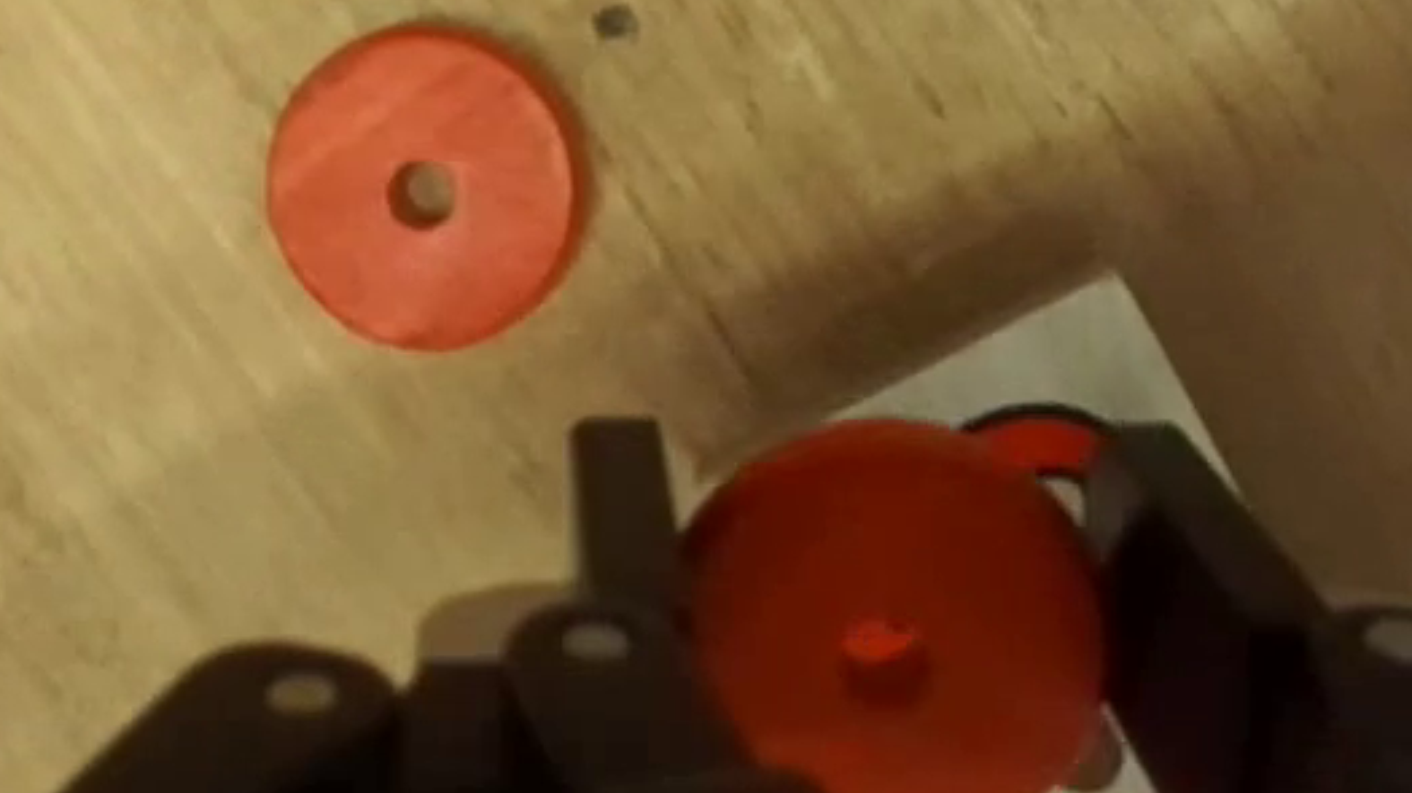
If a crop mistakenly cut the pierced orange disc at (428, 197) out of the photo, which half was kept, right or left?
Right
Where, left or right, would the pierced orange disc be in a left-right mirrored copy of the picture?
Right
